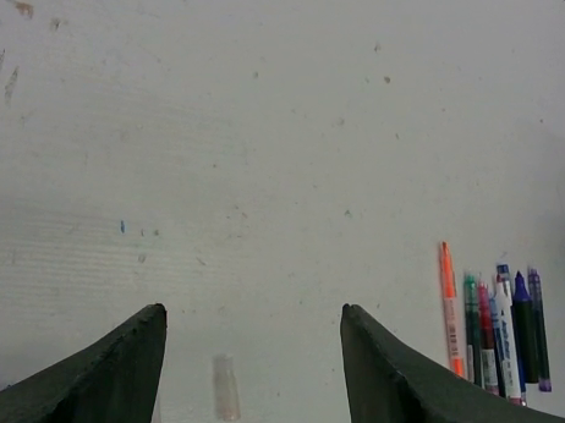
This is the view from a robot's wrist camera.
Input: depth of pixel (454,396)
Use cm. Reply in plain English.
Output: Measured from the camera, pixel (454,396) is 7.8 centimeters away.
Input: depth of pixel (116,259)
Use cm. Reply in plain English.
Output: Measured from the camera, pixel (116,259) is 24.3 centimeters away.
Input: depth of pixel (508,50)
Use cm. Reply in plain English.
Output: Measured from the camera, pixel (508,50) is 51.4 centimeters away.
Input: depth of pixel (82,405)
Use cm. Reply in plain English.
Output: Measured from the camera, pixel (82,405) is 7.9 centimeters away.
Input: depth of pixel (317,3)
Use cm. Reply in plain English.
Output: Measured from the camera, pixel (317,3) is 36.0 centimeters away.
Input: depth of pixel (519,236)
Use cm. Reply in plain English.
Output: Measured from the camera, pixel (519,236) is 46.2 centimeters away.
